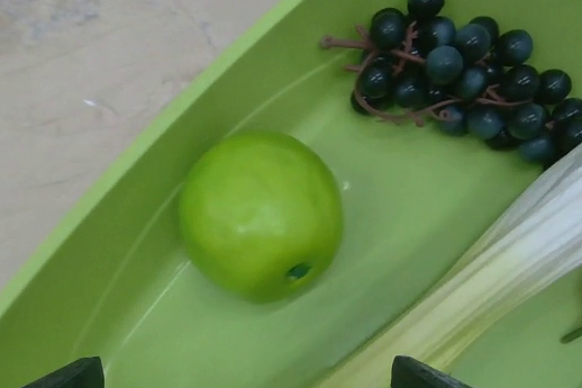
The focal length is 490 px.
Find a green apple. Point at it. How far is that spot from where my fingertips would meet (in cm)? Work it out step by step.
Where the fingertips would meet: at (244, 368), depth ≈ 14.6 cm
Green apple: at (258, 201), depth ≈ 21.0 cm
Forward = object depth − fingertip depth = 21.0 − 14.6 = 6.4 cm
Right of the fingertips ≈ 0.5 cm
Down from the fingertips ≈ -5.6 cm
Total distance = √(forward² + right² + down²) = √(6.4² + 0.5² + (-5.6)²) = 8.5 cm
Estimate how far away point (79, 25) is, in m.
0.33
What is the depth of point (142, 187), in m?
0.23
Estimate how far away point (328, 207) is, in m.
0.22
